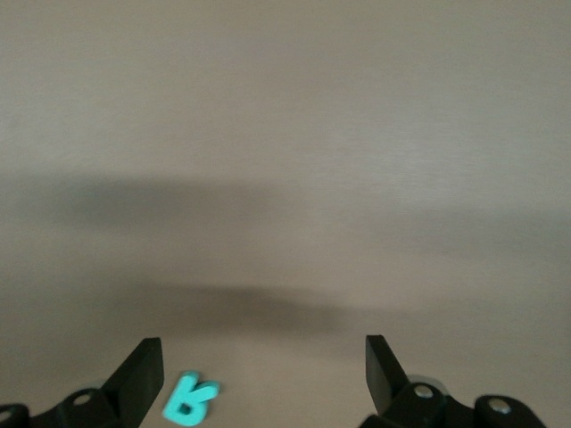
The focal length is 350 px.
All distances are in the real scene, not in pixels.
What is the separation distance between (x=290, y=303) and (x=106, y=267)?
12.5 cm

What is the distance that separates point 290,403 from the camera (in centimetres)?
24.2

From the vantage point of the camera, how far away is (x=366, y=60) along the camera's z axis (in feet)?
0.73

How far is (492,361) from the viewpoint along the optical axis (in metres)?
0.24

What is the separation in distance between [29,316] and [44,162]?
0.10 metres

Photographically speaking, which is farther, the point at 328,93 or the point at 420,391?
the point at 328,93

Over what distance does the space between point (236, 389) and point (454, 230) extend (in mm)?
186

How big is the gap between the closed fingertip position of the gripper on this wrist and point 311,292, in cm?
7.7

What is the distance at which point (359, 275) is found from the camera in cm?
23.5

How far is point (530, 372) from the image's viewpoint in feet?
0.81

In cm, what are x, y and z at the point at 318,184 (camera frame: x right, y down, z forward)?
(2.1, -2.1, 22.8)

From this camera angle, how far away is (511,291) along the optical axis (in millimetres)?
240

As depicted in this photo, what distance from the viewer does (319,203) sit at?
229 mm

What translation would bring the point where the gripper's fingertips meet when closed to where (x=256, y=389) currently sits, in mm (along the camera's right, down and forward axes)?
(-11, 62, 77)

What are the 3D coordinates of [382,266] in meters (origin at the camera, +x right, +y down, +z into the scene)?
(0.065, 0.035, 0.235)

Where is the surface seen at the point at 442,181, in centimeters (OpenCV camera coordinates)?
(10.4, -2.3, 23.0)

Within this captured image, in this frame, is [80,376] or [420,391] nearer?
[420,391]

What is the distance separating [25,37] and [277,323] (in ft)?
0.80

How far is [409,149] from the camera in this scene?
228 millimetres

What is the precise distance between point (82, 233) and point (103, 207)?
2.3 centimetres

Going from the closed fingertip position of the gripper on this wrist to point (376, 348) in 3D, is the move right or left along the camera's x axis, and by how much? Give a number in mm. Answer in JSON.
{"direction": "right", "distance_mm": 46}

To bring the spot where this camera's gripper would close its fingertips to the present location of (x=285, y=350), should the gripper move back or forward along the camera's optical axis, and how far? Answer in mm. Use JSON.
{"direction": "forward", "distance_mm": 75}

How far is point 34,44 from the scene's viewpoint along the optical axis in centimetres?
21.4

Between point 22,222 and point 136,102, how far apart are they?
0.11 meters
